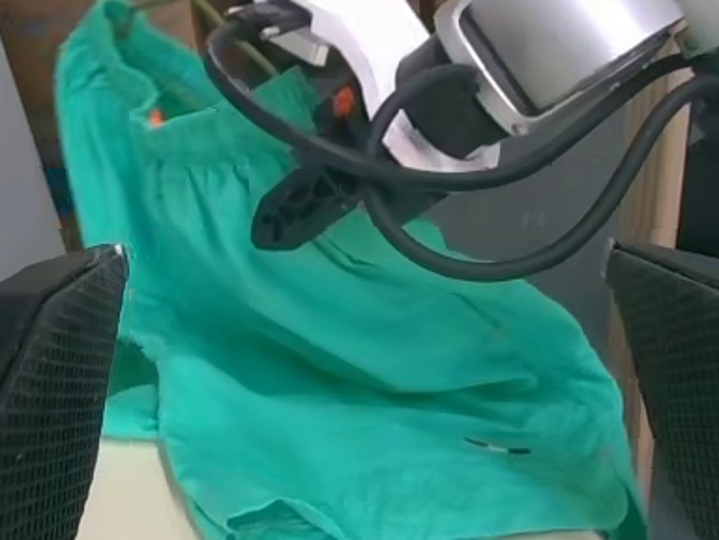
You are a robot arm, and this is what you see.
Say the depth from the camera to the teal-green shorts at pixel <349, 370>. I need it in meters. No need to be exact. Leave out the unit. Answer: 0.40
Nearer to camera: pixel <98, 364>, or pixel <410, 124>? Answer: pixel <98, 364>
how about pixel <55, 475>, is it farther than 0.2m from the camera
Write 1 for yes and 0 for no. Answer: 0
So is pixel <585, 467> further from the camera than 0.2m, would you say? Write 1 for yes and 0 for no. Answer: 1
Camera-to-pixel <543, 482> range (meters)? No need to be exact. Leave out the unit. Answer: 0.36
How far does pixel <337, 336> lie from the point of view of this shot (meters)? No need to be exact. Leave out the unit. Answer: 0.39
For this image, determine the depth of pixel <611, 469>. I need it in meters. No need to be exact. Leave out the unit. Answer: 0.35
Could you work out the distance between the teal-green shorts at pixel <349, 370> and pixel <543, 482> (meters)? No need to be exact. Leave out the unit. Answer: 0.11
